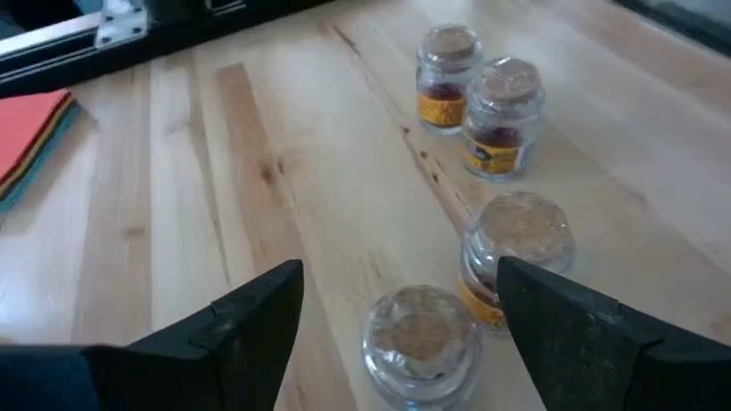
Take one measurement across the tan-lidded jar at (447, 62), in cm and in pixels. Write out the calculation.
True span ≈ 6.4 cm
Edges: (426, 127), (460, 25)
Apparent span = √((460 - 426)² + (127 - 25)²) = 108 px
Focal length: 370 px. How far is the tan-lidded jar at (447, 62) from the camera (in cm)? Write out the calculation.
Depth = focal length · true span / apparent span = 370 · 6.4 / 108 = 21.9 cm
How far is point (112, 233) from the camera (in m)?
0.24
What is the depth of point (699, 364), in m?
0.05
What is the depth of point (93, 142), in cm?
30.4
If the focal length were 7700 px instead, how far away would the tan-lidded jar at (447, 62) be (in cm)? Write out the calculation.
Depth = focal length · true span / apparent span = 7700 · 6.4 / 108 = 456.3 cm
